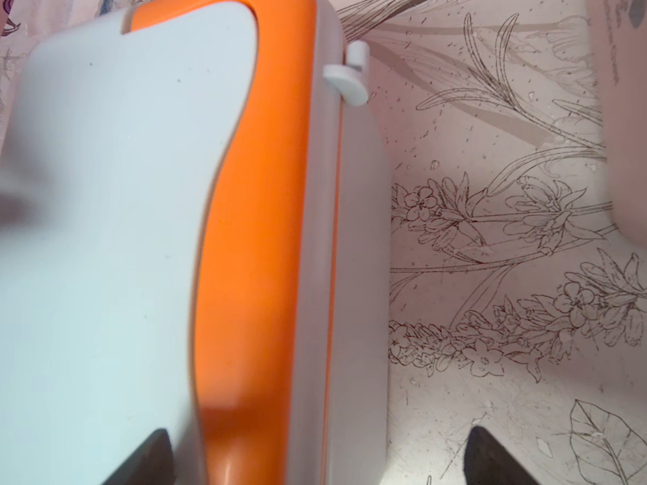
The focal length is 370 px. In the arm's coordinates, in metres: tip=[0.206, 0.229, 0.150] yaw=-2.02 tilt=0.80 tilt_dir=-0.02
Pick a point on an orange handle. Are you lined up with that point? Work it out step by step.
Orange handle: pixel (256, 205)
Where the gripper would land, going straight down: (323, 449)
Error right in the image ~ -0.014 m
Error up in the image ~ 0.061 m
Image right, in the arm's axes = (cos(yaw), sin(yaw)) = (cos(-2.02), sin(-2.02)) = (-0.434, -0.901)
Image up, in the arm's axes = (-sin(yaw), cos(yaw)) = (0.901, -0.434)
Move = error right * image right + error up * image up = -0.014 * (-0.434, -0.901) + 0.061 * (0.901, -0.434) = (0.061, -0.014) m
Goal = tip + move = (0.206, 0.229) + (0.061, -0.014) = (0.267, 0.215) m
Length of the move = sqrt(0.061**2 + (-0.014)**2) = 0.063 m
Lined up (within 0.02 m)? 0.063 >= 0.02, so no
